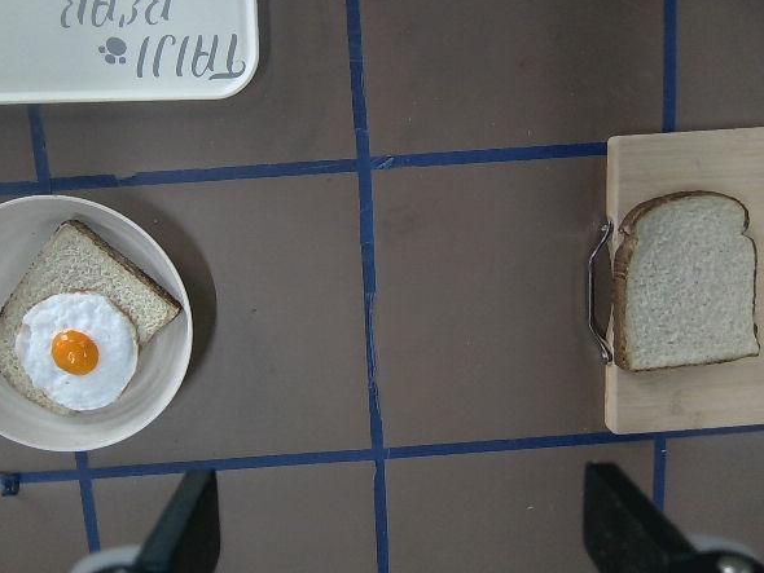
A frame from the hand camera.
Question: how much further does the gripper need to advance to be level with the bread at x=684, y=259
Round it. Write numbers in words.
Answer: twelve inches

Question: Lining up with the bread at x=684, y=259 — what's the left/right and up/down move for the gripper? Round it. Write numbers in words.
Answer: right: nine inches / up: one inch

